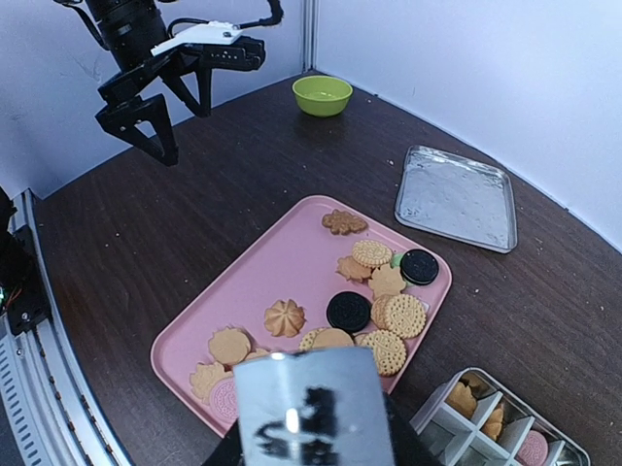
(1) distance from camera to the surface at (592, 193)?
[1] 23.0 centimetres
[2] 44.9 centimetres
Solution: [2] 44.9 centimetres
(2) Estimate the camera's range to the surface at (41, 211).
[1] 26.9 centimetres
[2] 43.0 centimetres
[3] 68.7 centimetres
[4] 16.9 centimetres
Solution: [2] 43.0 centimetres
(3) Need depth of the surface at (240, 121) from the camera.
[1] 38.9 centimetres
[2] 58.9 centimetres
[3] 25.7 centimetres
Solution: [2] 58.9 centimetres
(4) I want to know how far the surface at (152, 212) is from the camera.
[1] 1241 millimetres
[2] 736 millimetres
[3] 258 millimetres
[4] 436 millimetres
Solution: [4] 436 millimetres
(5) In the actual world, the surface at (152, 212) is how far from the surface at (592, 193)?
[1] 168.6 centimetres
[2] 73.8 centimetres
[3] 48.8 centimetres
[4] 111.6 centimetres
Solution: [2] 73.8 centimetres
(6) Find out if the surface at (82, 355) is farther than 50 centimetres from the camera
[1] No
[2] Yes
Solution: [1] No
